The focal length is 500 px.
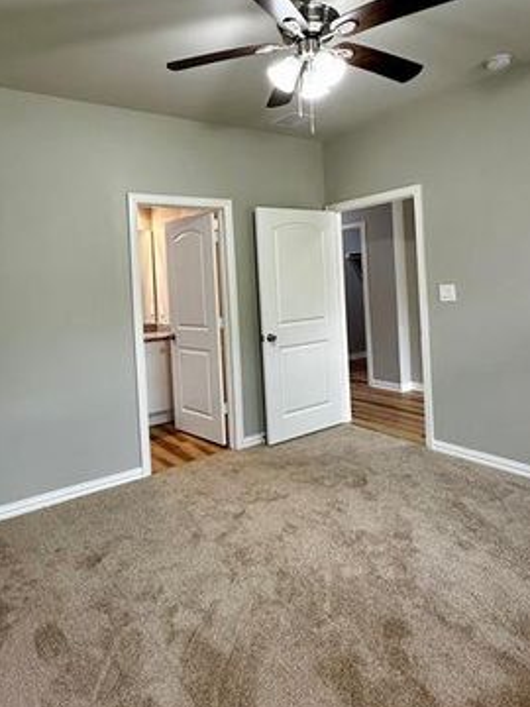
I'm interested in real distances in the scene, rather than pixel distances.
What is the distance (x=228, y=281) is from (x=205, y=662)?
264cm

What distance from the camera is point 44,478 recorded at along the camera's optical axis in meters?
3.27

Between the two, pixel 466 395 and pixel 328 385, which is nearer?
pixel 466 395

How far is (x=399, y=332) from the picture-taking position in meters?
5.89

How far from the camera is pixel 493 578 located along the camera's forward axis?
238 cm

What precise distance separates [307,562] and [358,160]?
3.16m

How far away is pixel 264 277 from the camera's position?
4.02 meters

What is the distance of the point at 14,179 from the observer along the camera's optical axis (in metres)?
2.97

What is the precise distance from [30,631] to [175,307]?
9.42 feet

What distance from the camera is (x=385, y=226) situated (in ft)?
19.1

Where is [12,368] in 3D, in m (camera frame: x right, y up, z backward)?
(-1.57, -0.07, -3.09)

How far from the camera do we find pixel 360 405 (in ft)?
17.9

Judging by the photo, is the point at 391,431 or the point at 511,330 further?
the point at 391,431

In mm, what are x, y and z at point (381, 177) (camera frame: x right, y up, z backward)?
(958, 1464, -3990)

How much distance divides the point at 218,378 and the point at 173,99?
7.13 ft

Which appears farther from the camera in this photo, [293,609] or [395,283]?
[395,283]

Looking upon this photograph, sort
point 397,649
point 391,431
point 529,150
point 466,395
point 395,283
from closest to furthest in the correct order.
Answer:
1. point 397,649
2. point 529,150
3. point 466,395
4. point 391,431
5. point 395,283

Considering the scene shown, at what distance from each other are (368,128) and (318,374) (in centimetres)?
214

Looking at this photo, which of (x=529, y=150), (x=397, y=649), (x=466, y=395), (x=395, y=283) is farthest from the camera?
(x=395, y=283)

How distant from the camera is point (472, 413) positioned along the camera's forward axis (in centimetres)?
370

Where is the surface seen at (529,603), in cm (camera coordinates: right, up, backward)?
(105, -97, -220)

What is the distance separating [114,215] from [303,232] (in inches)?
64.6

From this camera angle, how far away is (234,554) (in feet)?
8.70
